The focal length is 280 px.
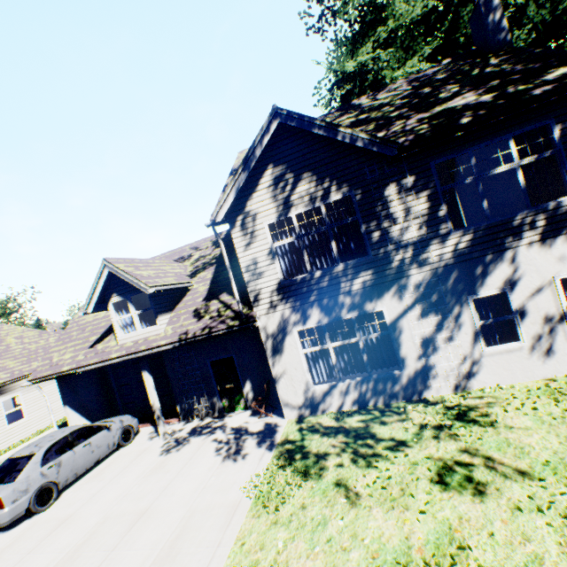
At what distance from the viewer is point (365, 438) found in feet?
23.3

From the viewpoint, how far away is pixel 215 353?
441 inches

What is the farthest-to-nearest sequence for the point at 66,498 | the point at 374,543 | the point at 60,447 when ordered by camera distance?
1. the point at 60,447
2. the point at 66,498
3. the point at 374,543

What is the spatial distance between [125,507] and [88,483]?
2.86m

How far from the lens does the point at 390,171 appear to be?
8.02 metres

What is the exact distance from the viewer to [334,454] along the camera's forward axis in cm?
687

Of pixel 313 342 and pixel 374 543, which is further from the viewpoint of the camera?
pixel 313 342

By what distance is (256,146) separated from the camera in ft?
27.5

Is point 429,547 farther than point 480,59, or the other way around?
point 480,59

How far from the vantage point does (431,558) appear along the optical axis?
13.1 feet

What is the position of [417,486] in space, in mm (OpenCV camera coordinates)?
(2480, 3757, 5238)

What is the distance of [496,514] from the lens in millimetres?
4332

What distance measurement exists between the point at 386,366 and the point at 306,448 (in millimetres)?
3346

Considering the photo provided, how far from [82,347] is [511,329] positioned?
607 inches

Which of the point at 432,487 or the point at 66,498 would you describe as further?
the point at 66,498

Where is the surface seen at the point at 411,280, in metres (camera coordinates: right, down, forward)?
(3.64, -0.09, 8.07)

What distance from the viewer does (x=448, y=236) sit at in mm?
7762

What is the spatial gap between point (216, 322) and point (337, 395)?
182 inches

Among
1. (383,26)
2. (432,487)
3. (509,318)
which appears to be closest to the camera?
(432,487)

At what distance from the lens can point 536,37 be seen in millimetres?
33375

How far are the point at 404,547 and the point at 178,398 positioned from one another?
32.1 ft

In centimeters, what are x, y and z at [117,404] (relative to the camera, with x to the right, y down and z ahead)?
(-831, 605, 1419)

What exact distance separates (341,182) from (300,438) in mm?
7467
